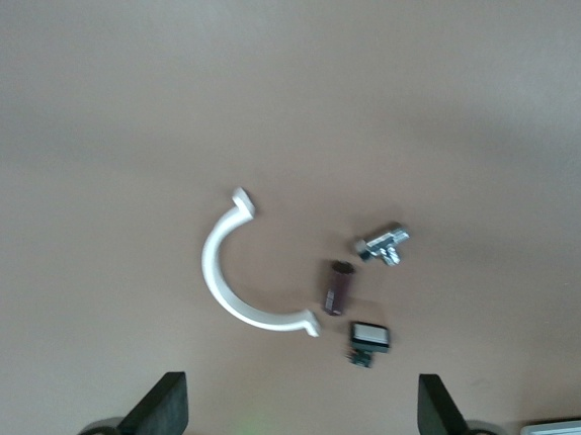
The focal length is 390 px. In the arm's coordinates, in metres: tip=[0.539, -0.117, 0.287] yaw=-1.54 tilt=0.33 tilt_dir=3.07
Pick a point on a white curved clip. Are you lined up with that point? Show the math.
White curved clip: pixel (241, 212)
Going straight down, the gripper lands at: (325, 195)
Error right in the image ≈ -0.090 m
Error up in the image ≈ -0.012 m
Image right, in the arm's axes = (cos(yaw), sin(yaw)) = (cos(-1.54), sin(-1.54)) = (0.031, -1.000)
Image up, in the arm's axes = (-sin(yaw), cos(yaw)) = (1.000, 0.031)
Move = error right × image right + error up × image up = -0.090 × (0.031, -1.000) + (-0.012) × (1.000, 0.031) = (-0.015, 0.090) m
Goal = tip + move = (0.539, -0.117) + (-0.015, 0.090) = (0.524, -0.027) m
Distance to move = √((-0.015)² + 0.090²) = 0.091 m
Lined up (within 0.02 m)? 0.091 ≥ 0.02, so no
